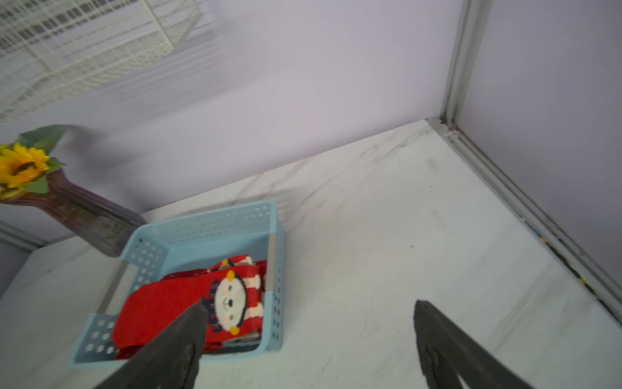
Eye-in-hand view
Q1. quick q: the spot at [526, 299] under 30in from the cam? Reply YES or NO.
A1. YES

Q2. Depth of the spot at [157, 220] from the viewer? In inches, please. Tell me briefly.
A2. Around 22.2in.

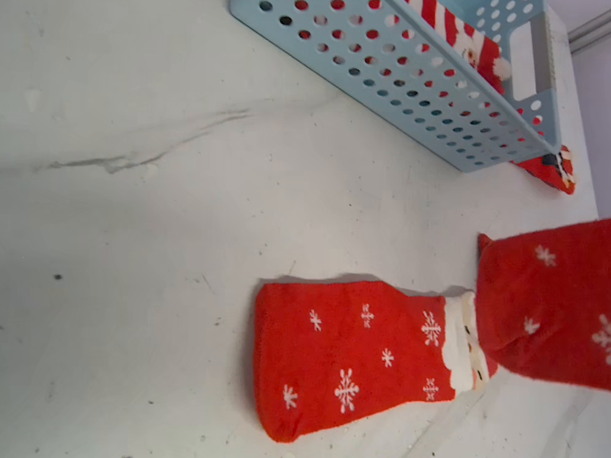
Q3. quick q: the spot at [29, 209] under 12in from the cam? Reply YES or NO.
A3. YES

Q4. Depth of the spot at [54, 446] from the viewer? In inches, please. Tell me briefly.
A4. Around 6.3in.

